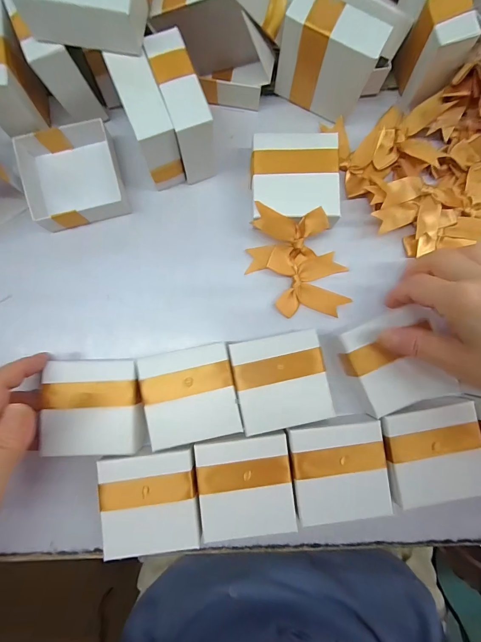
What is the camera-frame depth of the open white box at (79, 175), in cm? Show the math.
Opposite edges: (56, 127), (82, 226)
True span across the view ~ 8.4 cm
Span in pixels = sqrt((82 - 56)**2 + (226 - 127)**2) = 102 px
Focal length ~ 320 px
Distance from the camera = focal length * true span / span in pixels = 320 * 8.4 / 102 = 26.4 cm
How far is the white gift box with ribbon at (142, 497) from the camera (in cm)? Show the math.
Opposite edges: (142, 455), (153, 555)
True span across the view ~ 7.7 cm
Span in pixels = sqrt((153 - 142)**2 + (555 - 455)**2) = 101 px
Distance from the camera = focal length * true span / span in pixels = 320 * 7.7 / 101 = 24.4 cm
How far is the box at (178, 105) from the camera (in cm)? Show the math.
Opposite edges: (161, 31), (208, 178)
True span across the view ~ 11.6 cm
Span in pixels = sqrt((208 - 161)**2 + (178 - 31)**2) = 154 px
Distance from the camera = focal length * true span / span in pixels = 320 * 11.6 / 154 = 24.1 cm
